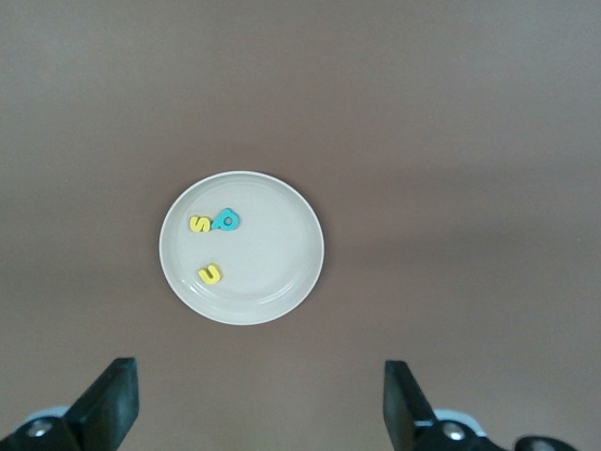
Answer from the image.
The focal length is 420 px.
Distance of the spot at column 27, row 252 from the lens?
Answer:
0.520 meters
i need the depth for the beige plate near column 273, row 248
Answer:
0.529 meters
Say whether the spot at column 290, row 185 sits closer to the lens than the spot at column 277, row 369 does. Reply YES or NO.
Answer:
YES
Camera distance of the spot at column 431, row 149?
Answer:
0.503 meters
The spot at column 369, row 248 closer than 0.9 meters to the lens? Reply YES or NO.
Answer:
YES
Give the depth of the spot at column 438, row 221 relative to the camera.
Answer:
0.531 meters
Let me know the depth of the spot at column 176, row 305.
Answer:
0.551 meters
Between the beige plate near column 273, row 248 and the spot at column 27, row 252, how far is it?
Answer:
0.311 meters
